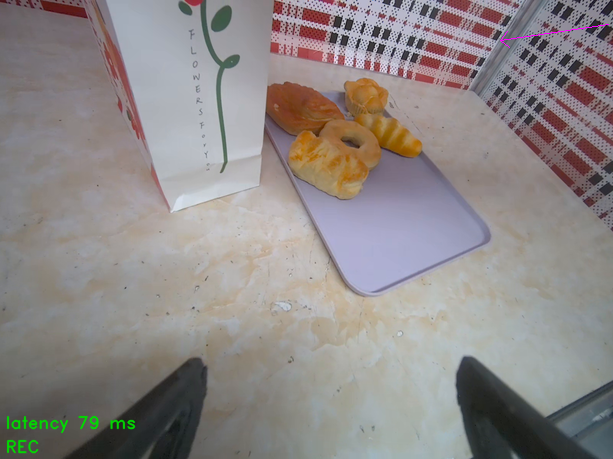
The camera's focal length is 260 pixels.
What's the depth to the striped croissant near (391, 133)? 43.7 cm
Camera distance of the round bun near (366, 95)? 46.9 cm
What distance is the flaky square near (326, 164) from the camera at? 33.5 cm
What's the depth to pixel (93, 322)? 22.7 cm
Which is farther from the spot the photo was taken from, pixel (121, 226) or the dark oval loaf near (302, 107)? the dark oval loaf near (302, 107)
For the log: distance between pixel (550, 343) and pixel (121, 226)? 50.6 cm
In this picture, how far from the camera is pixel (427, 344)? 26.6 cm
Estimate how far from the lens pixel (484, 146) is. 55.7 cm
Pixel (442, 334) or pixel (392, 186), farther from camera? pixel (392, 186)
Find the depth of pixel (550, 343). 29.4 cm
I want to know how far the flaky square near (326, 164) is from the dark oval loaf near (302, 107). 12.6 cm
